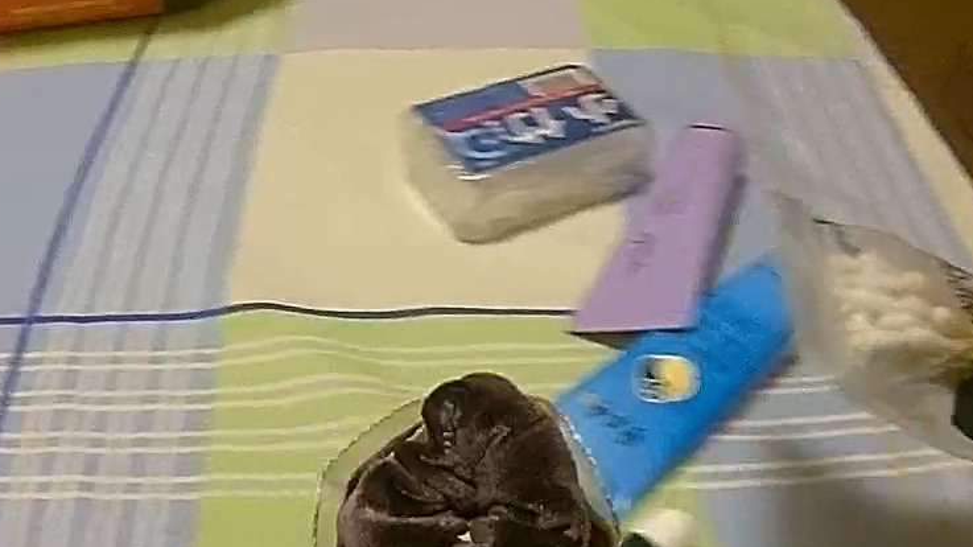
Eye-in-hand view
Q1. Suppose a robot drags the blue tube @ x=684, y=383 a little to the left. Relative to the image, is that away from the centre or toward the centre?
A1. Toward the centre

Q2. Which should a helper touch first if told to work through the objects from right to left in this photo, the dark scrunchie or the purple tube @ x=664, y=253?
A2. The purple tube

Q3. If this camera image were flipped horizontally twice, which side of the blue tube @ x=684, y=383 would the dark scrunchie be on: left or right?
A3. Left

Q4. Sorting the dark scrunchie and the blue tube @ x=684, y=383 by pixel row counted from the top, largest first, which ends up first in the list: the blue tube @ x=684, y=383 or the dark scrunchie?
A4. The dark scrunchie

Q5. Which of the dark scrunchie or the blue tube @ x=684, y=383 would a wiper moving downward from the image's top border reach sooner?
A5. The blue tube

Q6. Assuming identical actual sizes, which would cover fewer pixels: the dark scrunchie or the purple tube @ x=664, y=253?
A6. The purple tube

